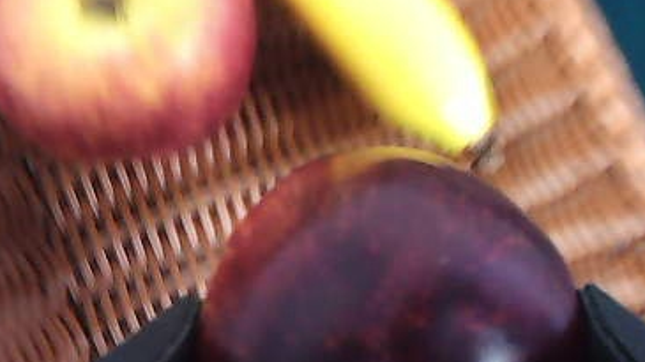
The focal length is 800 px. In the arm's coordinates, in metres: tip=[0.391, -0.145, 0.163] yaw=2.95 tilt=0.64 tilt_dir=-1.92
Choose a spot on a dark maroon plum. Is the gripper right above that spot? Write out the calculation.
Dark maroon plum: at (389, 348)
Where the gripper would land: (399, 313)
Gap right in the picture ≈ -0.005 m
Gap up in the picture ≈ -0.005 m
Picture right, in the arm's axes = (cos(yaw), sin(yaw)) = (cos(2.95), sin(2.95)) = (-0.982, 0.190)
Picture up, in the arm's axes = (-sin(yaw), cos(yaw)) = (-0.190, -0.982)
Move = gap right * picture right + gap up * picture up = -0.005 * (-0.982, 0.190) + (-0.005) * (-0.190, -0.982) = (0.006, 0.004) m
New position = tip + move = (0.391, -0.145) + (0.006, 0.004) = (0.397, -0.141) m
Distance to move = sqrt(0.006^2 + 0.004^2) = 0.007 m
Lined up (within 0.02 m)? 0.007 < 0.02, so yes
